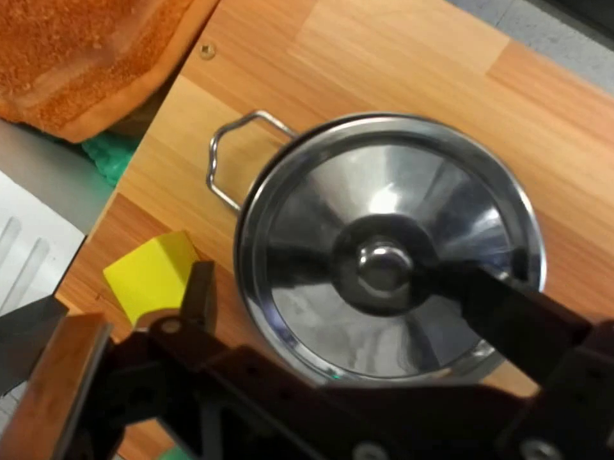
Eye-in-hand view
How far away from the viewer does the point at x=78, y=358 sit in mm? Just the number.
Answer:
90
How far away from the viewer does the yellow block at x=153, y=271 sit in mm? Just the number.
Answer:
182
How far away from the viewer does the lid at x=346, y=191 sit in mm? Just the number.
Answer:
172
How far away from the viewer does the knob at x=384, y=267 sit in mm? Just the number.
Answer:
174
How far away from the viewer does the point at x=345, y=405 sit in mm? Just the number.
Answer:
86
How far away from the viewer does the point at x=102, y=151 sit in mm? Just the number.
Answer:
265
